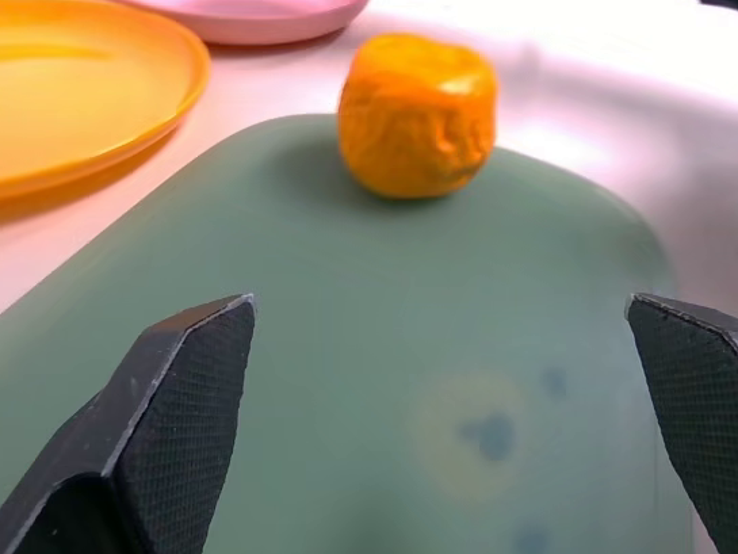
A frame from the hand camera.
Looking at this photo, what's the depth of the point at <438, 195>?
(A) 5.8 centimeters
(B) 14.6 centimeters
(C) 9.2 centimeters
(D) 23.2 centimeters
(D)
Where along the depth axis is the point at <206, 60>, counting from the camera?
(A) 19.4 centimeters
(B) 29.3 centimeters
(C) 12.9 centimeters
(B)
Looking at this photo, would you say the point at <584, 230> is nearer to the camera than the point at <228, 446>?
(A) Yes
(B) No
(B)
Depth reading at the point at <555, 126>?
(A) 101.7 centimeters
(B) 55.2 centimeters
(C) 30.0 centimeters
(C)
